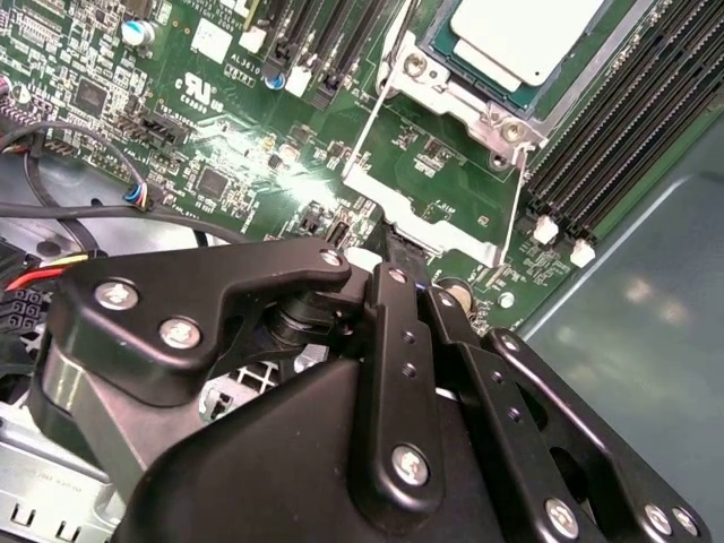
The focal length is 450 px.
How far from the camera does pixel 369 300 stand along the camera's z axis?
115 millimetres

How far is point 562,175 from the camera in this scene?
186 millimetres

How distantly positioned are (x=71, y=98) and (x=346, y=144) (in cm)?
11.5

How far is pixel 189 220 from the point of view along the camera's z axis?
0.651 ft

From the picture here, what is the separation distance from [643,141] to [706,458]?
12.1 centimetres

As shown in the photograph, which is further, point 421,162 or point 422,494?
point 421,162

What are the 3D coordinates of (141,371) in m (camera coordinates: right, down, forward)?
(-0.032, 0.015, 0.065)

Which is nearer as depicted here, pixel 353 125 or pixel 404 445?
pixel 404 445

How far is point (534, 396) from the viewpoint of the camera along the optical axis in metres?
0.111

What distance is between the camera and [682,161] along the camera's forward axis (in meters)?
0.183

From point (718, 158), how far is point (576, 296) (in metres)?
0.075

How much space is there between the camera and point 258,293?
0.095 m

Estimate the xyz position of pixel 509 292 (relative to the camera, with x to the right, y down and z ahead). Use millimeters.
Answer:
(72, 12, 217)

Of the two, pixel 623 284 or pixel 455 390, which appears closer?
pixel 455 390

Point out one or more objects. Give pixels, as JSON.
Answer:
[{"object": "cpu cover", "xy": [431, 234]}]

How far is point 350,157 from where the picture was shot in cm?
18.9

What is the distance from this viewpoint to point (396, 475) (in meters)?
0.062

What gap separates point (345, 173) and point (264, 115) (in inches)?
1.61
